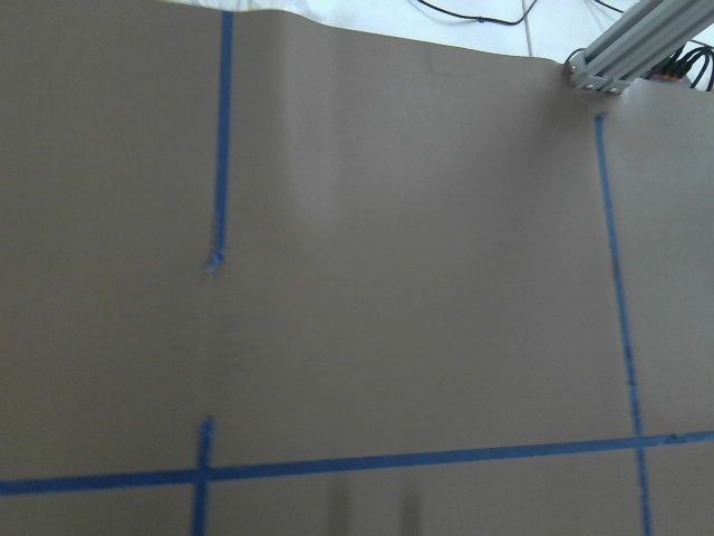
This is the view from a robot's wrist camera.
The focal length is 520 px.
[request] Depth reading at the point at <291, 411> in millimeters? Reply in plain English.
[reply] From the viewpoint of this photo, the point at <291, 411> is 407 mm away.
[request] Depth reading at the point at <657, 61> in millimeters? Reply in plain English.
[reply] From the viewpoint of this photo, the point at <657, 61> is 533 mm away.
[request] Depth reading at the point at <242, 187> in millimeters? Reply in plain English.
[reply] From the viewpoint of this photo, the point at <242, 187> is 436 mm away.
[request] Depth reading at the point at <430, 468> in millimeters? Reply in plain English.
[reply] From the viewpoint of this photo, the point at <430, 468> is 431 mm away.
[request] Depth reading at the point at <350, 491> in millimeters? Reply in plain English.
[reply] From the viewpoint of this photo, the point at <350, 491> is 407 mm away.
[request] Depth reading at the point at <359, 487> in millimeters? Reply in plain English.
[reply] From the viewpoint of this photo, the point at <359, 487> is 410 mm away.
